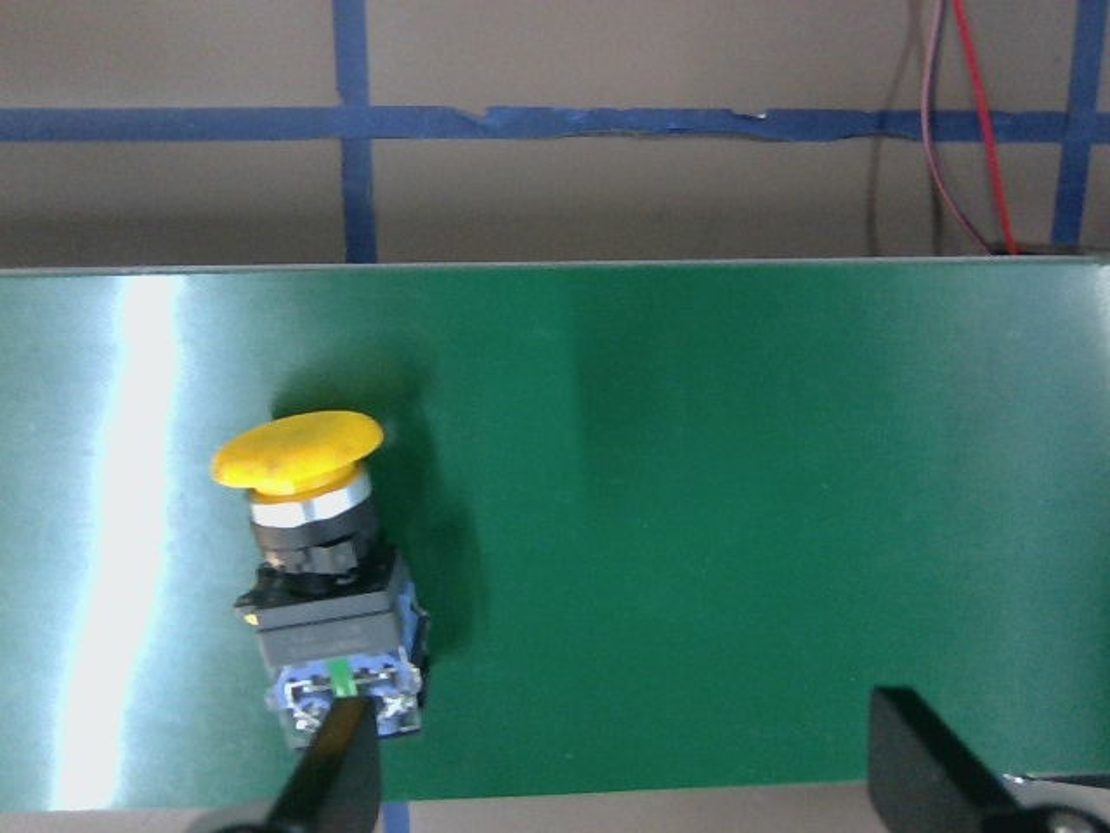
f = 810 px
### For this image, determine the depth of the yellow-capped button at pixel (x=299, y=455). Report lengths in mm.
Approx. 187 mm

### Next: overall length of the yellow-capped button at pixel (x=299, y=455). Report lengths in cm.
Approx. 4.0 cm

